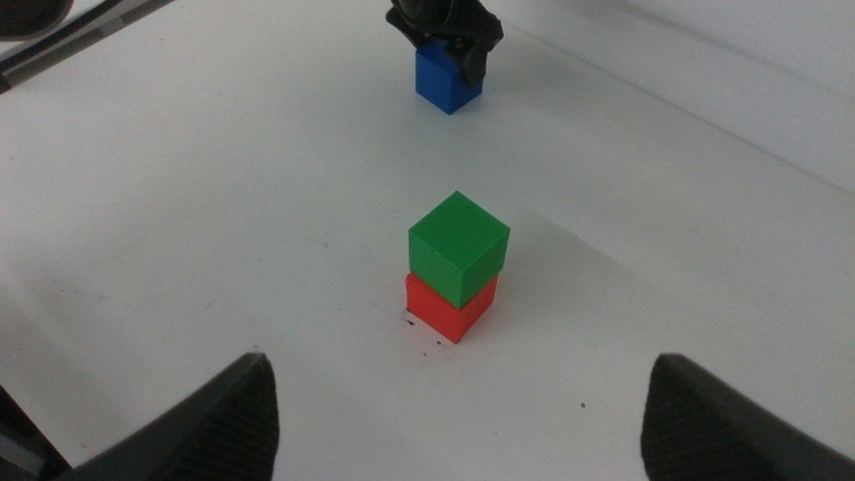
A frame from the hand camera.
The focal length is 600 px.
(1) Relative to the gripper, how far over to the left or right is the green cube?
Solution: 1.5 cm to the right
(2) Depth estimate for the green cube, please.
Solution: About 39.6 cm
